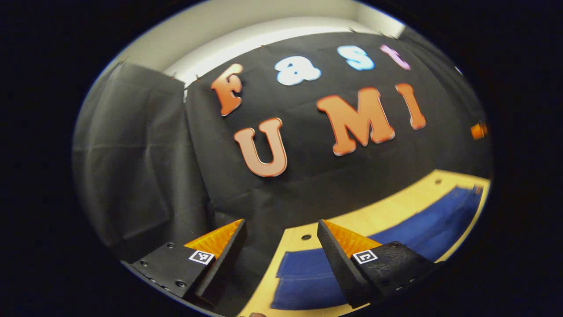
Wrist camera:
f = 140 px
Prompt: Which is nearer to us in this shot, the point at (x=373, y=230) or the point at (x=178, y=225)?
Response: The point at (x=373, y=230)

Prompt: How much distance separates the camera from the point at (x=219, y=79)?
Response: Approx. 77.2 centimeters

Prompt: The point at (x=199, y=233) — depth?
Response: Approx. 67.7 centimeters

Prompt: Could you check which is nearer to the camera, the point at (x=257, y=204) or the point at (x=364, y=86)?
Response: The point at (x=364, y=86)

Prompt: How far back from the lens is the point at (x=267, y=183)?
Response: Approx. 79.8 centimeters

